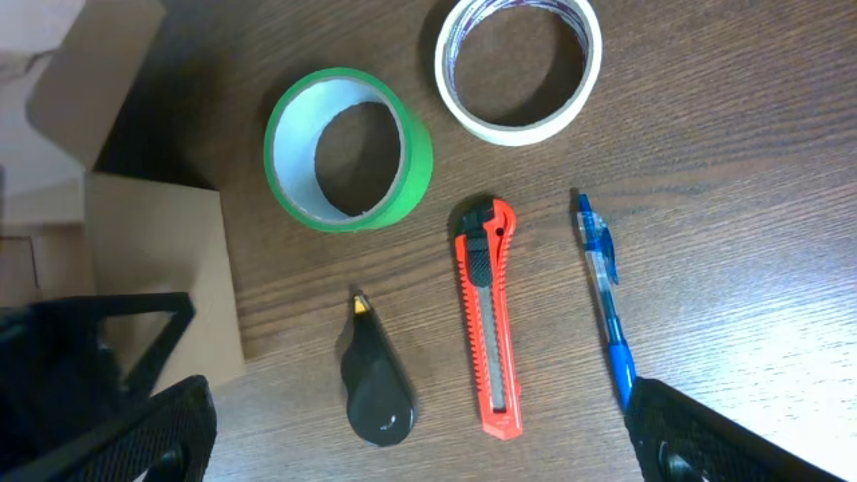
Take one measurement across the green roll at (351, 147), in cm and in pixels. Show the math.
True span ≈ 8.7 cm
Edge pixels: (288, 211), (399, 100)
Apparent span = √((399 - 288)² + (211 - 100)²) = 157 px
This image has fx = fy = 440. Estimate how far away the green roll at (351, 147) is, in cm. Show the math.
Distance from the camera = focal length · true span / apparent span = 440 · 8.7 / 157 = 24.4 cm
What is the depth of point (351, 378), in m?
0.28
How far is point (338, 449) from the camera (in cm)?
30.5
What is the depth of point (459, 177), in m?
0.27
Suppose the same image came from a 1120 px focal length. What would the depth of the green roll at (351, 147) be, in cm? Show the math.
Distance from the camera = focal length · true span / apparent span = 1120 · 8.7 / 157 = 62.1 cm
